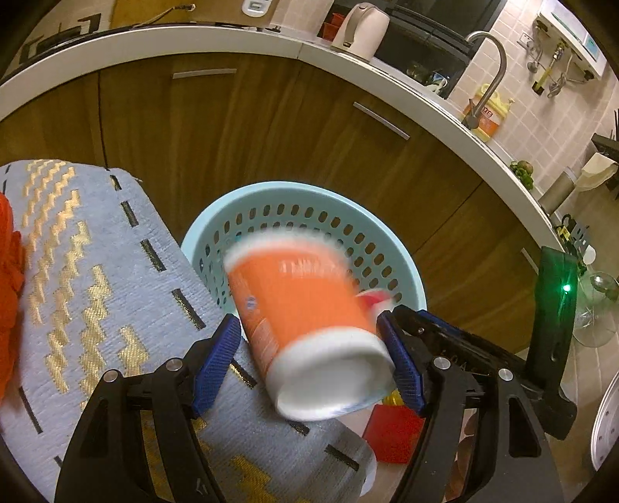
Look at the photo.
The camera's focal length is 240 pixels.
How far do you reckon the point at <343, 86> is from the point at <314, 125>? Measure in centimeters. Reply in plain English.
The segment joining the point at <343, 86> and the point at <314, 125> has a length of 13.3 cm.
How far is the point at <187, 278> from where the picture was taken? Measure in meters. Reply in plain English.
The depth of the point at <187, 278> is 0.123 m.
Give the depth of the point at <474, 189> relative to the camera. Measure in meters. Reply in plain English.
Measured from the camera, the point at <474, 189> is 0.398 m away.
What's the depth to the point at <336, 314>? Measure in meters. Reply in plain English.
Seen from the camera, the point at <336, 314> lies at a depth of 0.092 m.
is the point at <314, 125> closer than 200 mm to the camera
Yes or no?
No.
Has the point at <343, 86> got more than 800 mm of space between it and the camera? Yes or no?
No.
